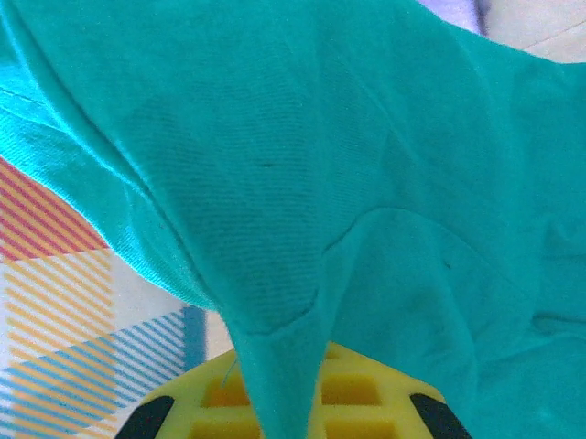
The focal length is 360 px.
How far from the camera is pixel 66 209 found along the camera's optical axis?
0.316 m

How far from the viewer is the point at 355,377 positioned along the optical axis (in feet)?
0.234

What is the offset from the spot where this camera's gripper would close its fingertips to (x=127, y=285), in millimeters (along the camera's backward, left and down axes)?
(-276, 166, 32)

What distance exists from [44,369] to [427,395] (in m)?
0.354

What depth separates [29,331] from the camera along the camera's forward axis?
297 millimetres

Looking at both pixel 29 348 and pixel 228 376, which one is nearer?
pixel 228 376

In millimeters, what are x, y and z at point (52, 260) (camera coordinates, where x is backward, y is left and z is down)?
(-309, 204, 34)

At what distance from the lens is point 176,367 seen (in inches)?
16.73

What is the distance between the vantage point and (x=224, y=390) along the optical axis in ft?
0.233

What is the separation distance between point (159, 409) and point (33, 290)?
0.307 m

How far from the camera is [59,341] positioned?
317 mm

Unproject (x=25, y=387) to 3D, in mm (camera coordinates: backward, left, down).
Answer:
(-297, 219, 139)

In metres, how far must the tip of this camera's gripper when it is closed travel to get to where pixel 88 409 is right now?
0.346

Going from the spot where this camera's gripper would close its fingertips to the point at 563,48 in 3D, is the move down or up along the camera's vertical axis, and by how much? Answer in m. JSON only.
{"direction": "up", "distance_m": 0.130}

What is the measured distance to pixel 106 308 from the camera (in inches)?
13.83

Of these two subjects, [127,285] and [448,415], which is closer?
[448,415]

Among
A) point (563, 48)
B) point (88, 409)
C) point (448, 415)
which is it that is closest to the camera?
point (448, 415)

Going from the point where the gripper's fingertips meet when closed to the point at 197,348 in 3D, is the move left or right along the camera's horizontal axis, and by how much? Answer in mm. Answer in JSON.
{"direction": "left", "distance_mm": 108}

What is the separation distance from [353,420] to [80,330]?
348 millimetres

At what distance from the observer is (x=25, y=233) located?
29.1 cm

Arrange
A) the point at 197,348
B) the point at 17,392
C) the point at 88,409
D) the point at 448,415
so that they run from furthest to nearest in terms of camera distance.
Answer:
the point at 197,348 → the point at 88,409 → the point at 17,392 → the point at 448,415

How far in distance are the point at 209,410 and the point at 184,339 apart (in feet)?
1.330

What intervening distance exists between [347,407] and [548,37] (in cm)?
23.7

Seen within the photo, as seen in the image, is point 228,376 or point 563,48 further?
point 563,48

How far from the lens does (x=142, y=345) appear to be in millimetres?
386

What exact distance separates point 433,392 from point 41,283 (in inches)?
13.24

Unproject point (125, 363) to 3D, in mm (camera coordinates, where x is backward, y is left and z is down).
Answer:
(-371, 169, 149)
